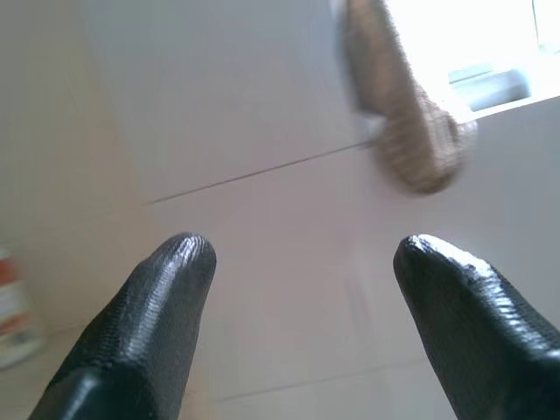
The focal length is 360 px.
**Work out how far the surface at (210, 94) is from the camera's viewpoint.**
0.355 m

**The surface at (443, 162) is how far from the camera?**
0.312 m

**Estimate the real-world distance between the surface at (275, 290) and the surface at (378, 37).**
0.270 m

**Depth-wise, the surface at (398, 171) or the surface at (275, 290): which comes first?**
the surface at (398, 171)

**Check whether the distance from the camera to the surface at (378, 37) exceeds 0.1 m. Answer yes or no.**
yes

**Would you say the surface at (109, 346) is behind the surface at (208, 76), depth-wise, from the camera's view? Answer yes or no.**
no

